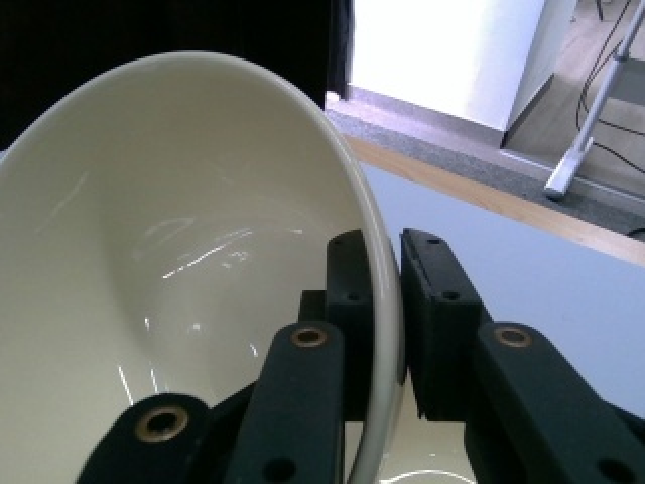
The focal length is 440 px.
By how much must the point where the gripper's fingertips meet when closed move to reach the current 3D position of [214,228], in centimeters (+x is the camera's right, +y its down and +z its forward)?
(-5.2, -1.1, 4.0)

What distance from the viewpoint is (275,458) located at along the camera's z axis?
0.047 metres

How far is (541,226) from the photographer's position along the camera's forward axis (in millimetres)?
406

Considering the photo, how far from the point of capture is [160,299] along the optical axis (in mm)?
154

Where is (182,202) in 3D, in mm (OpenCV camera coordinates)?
(-46, -13, 148)

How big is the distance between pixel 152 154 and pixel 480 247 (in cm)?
29.7

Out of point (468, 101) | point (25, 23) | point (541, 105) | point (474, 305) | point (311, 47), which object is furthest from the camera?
point (541, 105)

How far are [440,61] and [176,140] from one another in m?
1.808

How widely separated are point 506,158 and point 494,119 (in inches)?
6.51

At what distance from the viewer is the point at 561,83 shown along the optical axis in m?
2.239

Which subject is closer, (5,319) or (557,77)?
(5,319)

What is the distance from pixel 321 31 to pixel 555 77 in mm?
1527

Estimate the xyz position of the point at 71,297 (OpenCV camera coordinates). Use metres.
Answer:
(-0.079, 0.018, 0.142)

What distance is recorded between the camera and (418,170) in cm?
48.4

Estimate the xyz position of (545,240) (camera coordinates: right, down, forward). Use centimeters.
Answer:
(19.5, -0.1, 37.2)

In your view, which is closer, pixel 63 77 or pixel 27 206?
pixel 27 206

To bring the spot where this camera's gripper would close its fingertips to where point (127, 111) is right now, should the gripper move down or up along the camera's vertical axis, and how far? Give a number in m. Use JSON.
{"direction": "up", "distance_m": 0.043}

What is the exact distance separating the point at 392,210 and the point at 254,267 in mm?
268

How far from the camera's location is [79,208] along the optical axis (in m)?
0.141

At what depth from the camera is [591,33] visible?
288.6 centimetres

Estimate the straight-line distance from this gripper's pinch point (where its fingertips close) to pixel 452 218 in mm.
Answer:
301

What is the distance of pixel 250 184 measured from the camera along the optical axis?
14.0 centimetres

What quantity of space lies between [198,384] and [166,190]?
0.215ft

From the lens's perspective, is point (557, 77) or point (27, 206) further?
point (557, 77)

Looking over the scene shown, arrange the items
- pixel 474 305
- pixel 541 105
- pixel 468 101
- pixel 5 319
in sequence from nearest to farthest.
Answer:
pixel 474 305
pixel 5 319
pixel 468 101
pixel 541 105

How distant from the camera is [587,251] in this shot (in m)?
0.362

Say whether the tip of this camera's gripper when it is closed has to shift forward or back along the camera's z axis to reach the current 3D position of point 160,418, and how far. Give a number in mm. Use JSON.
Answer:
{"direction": "back", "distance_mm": 56}
